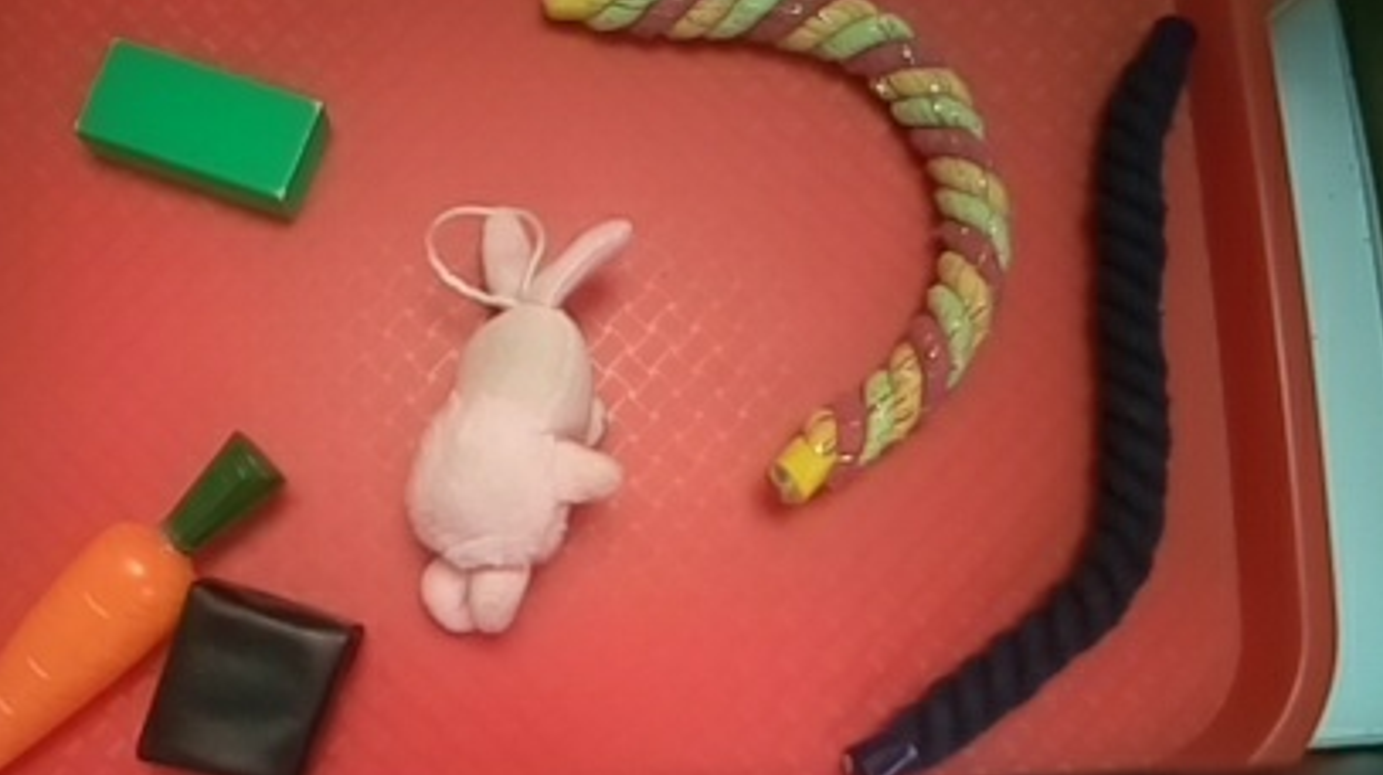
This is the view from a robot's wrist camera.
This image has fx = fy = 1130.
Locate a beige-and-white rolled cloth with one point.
I can't see the beige-and-white rolled cloth here.
